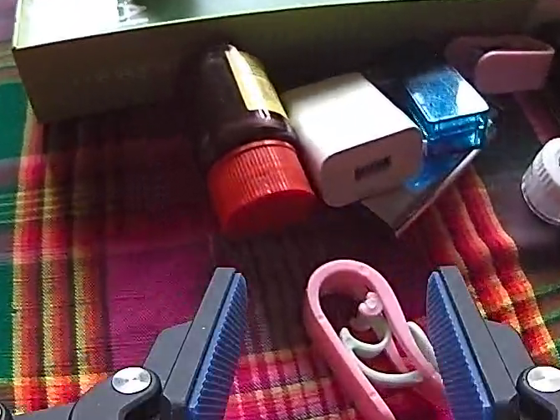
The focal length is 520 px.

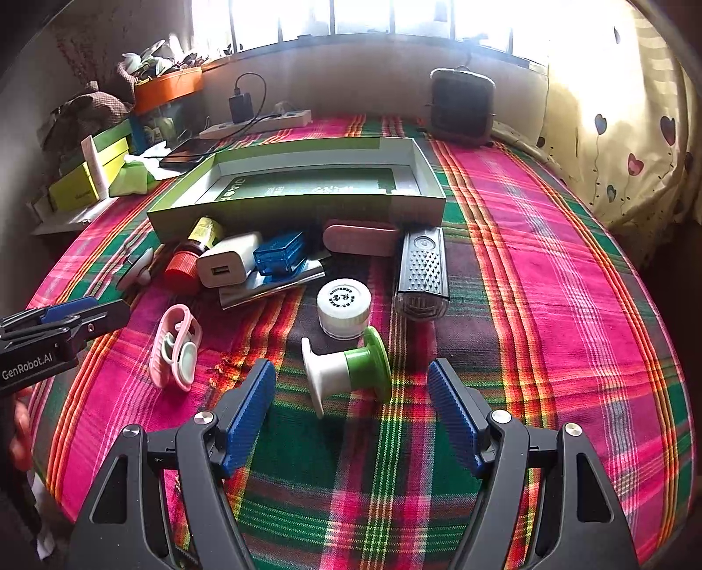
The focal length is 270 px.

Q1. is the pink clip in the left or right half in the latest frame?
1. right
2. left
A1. 2

